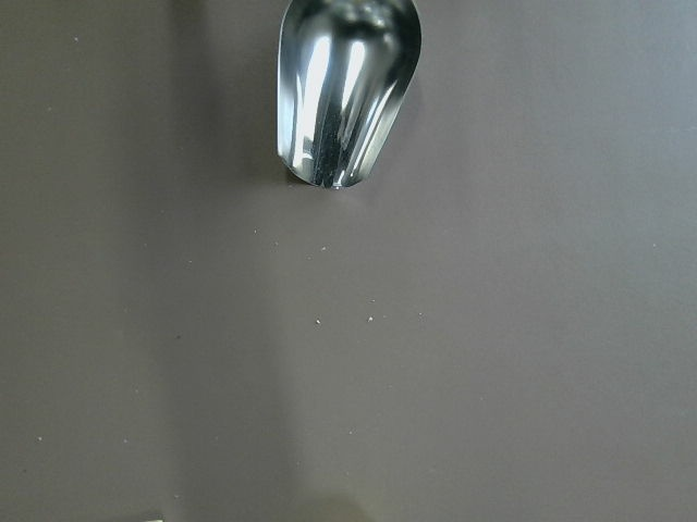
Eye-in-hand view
depth of the spot at pixel [528, 172]
[A] 9 in [B] 15 in
[B]
The spot at pixel [111, 179] is how far from the camera?
[A] 8 in [B] 27 in [C] 15 in
[C]
The spot at pixel [398, 430] is how far from the camera?
[A] 28 in [B] 15 in [C] 53 in
[B]
What's the depth to the spot at pixel [653, 422]?
[A] 15 in [B] 23 in [C] 34 in
[A]
